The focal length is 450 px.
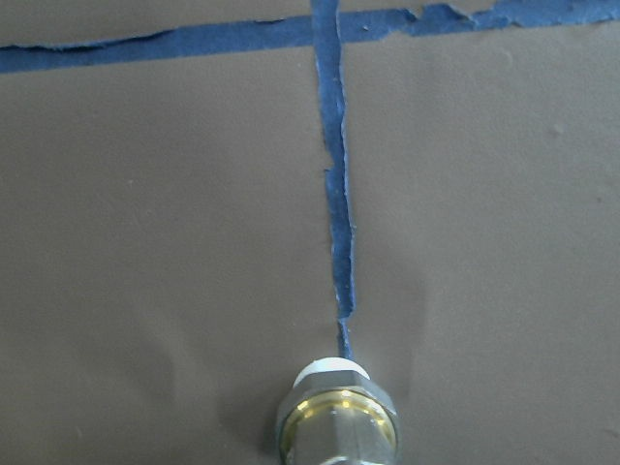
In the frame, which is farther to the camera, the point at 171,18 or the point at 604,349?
the point at 604,349

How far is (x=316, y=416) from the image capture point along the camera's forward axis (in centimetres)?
14.2

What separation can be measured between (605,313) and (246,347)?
141mm

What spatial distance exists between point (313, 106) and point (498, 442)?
153mm

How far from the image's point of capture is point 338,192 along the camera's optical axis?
0.166 metres

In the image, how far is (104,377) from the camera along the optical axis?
0.175 meters

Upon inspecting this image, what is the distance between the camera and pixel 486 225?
16.9 centimetres

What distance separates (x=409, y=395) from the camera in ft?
0.590

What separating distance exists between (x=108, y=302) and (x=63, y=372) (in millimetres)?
34

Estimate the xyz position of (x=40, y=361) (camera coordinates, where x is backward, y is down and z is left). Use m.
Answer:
(-0.174, 0.049, 0.104)

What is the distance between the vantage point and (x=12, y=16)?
0.501 ft

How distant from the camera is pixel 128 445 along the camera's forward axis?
18.0 cm

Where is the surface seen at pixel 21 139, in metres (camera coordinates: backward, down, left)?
(-0.160, -0.034, 0.103)

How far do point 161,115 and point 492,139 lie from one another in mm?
119

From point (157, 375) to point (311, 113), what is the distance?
0.116 m

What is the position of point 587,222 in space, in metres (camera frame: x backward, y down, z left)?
(-0.170, -0.005, -0.105)

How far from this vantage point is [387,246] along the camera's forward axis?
16.9cm

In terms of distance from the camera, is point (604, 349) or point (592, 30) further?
point (604, 349)

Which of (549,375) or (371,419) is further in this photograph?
(549,375)

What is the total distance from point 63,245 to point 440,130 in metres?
0.144

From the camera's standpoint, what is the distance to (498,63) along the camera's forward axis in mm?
159
